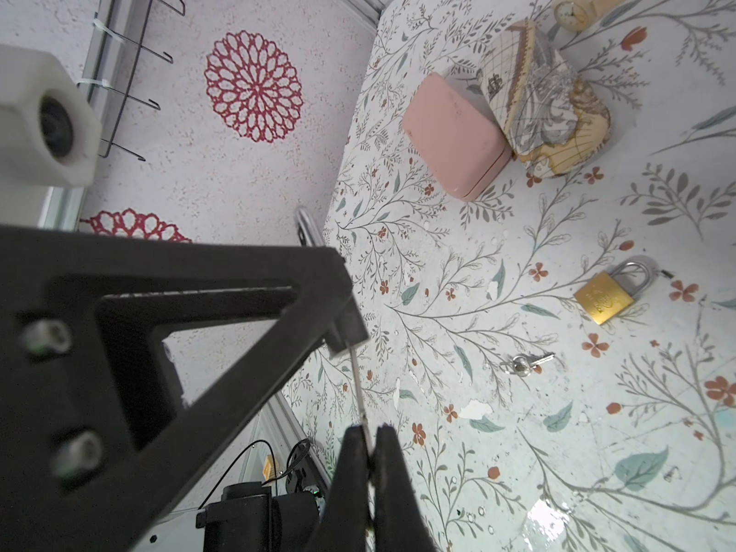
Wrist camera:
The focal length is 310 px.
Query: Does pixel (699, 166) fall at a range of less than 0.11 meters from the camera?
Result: nope
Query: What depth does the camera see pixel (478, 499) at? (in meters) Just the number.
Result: 0.248
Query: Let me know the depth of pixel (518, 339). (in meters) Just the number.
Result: 0.246
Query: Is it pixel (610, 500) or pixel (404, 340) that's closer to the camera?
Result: pixel (610, 500)
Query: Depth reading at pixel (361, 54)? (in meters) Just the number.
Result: 0.648
